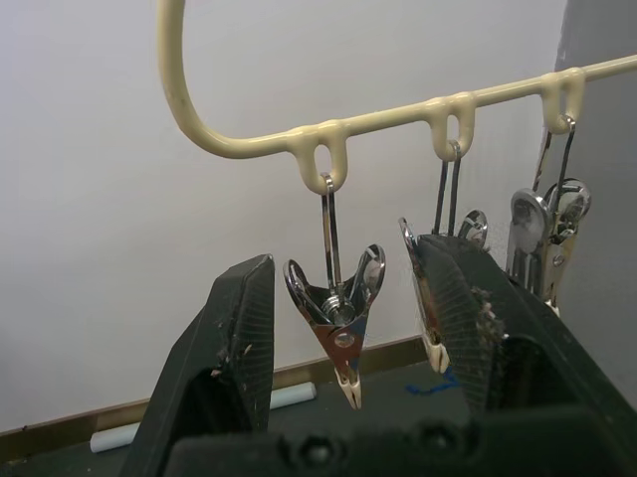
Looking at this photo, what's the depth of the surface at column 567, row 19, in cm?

65.5 cm from the camera.

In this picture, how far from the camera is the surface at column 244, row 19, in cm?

The depth is 55.2 cm.

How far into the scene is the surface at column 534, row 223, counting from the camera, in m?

Roughly 0.213 m from the viewpoint.

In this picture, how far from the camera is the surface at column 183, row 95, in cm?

It's 10.5 cm away.

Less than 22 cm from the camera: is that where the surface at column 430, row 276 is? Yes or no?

Yes.

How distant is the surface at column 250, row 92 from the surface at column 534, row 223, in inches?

The distance is about 19.2 in.

